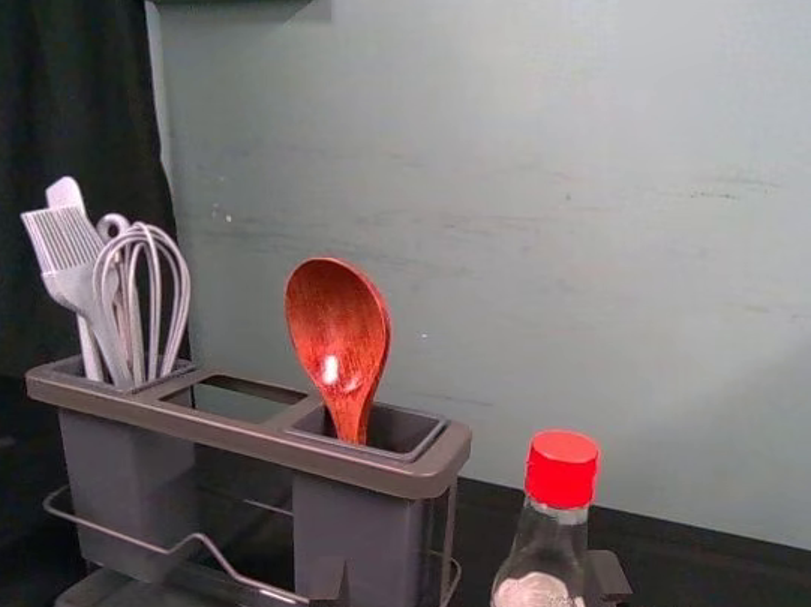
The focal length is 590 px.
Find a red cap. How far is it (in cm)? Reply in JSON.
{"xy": [565, 457], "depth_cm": 23.6}
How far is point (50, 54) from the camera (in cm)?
75.2
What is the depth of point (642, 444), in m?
0.81
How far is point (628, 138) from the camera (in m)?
0.70
